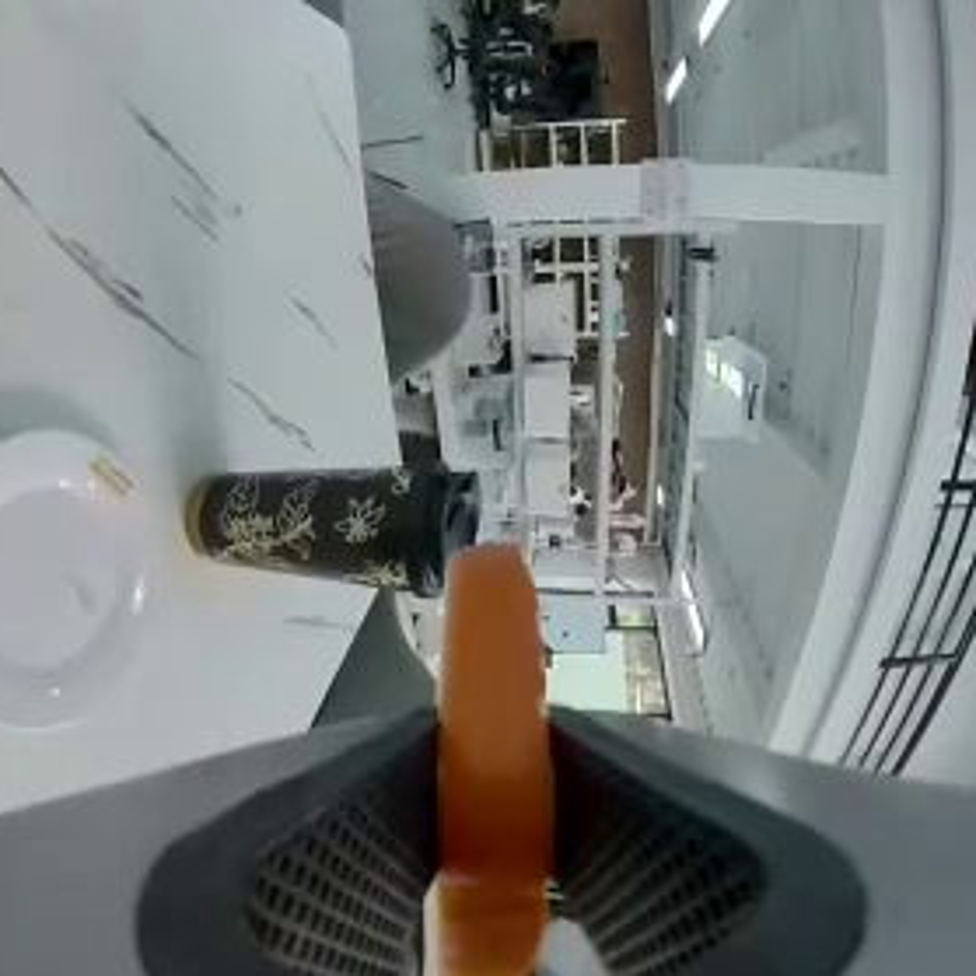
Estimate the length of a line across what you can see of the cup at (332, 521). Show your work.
True size ≈ 6.8 cm
Edge pixels: (332, 470), (332, 578)
Size in pixels = 578 - 470 = 108 px
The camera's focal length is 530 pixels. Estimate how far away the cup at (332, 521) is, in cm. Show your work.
Distance = focal length × true size / size in pixels = 530 × 6.8 / 108 = 33.4 cm
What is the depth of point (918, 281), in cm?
187.2
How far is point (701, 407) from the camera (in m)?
2.41
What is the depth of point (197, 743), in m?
0.33
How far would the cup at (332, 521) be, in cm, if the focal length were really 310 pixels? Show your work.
Distance = focal length × true size / size in pixels = 310 × 6.8 / 108 = 19.5 cm
